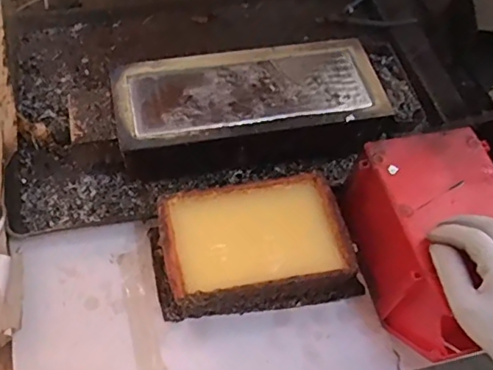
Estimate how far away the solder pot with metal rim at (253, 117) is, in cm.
69.6
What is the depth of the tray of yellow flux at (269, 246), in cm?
59.6
